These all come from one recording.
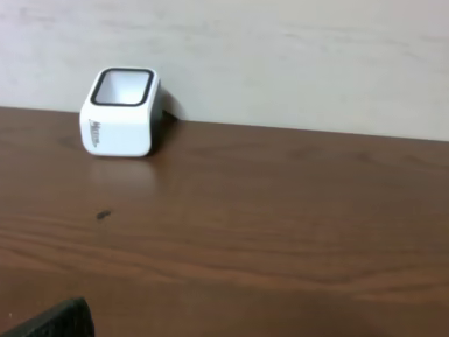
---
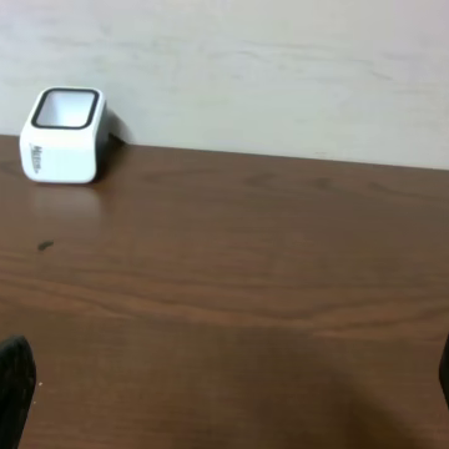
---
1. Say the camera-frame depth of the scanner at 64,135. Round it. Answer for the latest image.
47 cm.
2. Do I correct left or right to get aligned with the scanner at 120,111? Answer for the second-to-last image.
Left.
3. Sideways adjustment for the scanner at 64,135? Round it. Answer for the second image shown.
Left by 19 cm.
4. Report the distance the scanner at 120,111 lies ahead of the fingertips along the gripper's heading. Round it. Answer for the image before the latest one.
39 cm.
